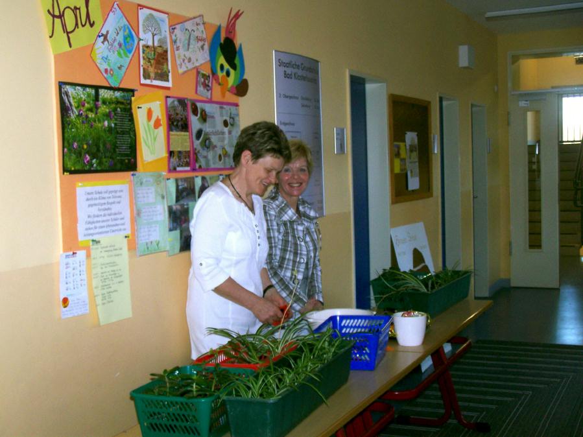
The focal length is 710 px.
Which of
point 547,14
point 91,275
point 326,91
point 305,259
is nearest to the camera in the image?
point 91,275

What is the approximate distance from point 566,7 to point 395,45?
8.98 ft

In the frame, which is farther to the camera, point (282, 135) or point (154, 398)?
point (282, 135)

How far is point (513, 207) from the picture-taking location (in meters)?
9.24

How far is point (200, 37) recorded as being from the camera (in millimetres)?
3084

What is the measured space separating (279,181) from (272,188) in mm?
208

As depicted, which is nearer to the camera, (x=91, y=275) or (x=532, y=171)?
(x=91, y=275)

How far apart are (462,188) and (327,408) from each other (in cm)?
568

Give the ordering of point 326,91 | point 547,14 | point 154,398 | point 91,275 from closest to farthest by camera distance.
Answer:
point 154,398, point 91,275, point 326,91, point 547,14

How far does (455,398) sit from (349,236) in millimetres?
1212

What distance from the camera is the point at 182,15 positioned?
2979mm

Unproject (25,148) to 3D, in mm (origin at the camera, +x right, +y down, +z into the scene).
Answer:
(-846, -222, 2260)

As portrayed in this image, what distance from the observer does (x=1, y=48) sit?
2.17m

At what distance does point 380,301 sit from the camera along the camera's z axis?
3729 millimetres

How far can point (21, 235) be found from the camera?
2250 mm

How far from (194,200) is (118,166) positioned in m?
0.51

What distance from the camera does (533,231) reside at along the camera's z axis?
923 centimetres

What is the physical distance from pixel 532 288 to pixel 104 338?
25.0 ft

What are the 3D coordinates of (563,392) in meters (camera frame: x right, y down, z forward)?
(1.93, 1.23, 5.02)

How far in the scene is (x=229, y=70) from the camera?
330cm

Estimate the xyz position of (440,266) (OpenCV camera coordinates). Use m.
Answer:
(1.40, 0.46, 6.69)

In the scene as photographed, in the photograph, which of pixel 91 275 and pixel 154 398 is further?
pixel 91 275

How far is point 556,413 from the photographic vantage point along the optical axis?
4.58 meters
